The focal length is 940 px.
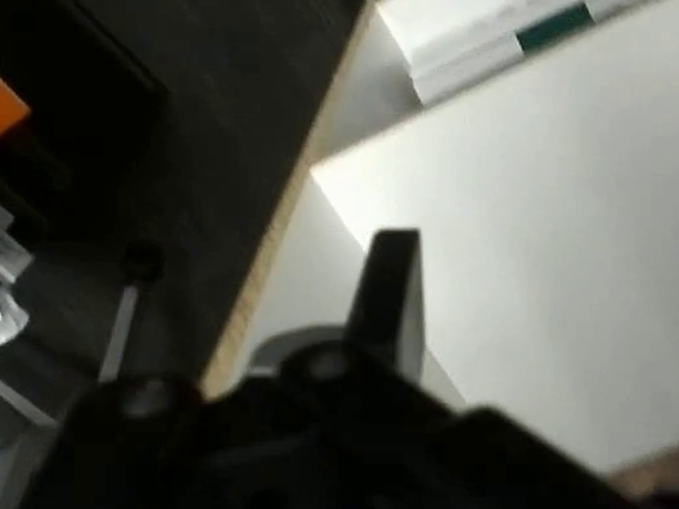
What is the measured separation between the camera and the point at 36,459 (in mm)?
1283

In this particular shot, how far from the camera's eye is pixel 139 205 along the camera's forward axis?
1.483m

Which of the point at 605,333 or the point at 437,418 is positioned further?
the point at 605,333

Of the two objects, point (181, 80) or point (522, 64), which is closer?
point (522, 64)

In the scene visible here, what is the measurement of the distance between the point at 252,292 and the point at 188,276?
3.811ft

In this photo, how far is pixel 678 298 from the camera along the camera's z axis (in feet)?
1.581

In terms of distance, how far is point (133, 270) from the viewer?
1.512m

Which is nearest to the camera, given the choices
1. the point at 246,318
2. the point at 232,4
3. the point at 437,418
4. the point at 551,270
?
the point at 437,418

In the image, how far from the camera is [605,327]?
497mm

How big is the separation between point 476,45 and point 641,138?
251 millimetres

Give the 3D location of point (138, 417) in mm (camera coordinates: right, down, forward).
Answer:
(-21, 17, 108)

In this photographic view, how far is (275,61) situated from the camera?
134.0 cm

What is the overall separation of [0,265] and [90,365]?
643mm

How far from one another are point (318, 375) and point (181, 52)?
1299mm

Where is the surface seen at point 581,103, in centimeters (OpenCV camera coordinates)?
(11.7, -7.4, 44.6)

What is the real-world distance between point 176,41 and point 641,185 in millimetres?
1004

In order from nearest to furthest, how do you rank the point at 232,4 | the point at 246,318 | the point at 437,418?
the point at 437,418 < the point at 246,318 < the point at 232,4

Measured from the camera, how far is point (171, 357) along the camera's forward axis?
5.258 ft

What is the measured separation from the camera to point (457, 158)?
1.541ft

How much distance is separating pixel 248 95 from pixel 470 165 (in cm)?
93.7

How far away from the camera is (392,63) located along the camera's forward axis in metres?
0.652

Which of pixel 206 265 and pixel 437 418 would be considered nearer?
pixel 437 418

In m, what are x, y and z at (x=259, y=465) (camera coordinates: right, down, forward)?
(-0.009, 0.025, 0.115)
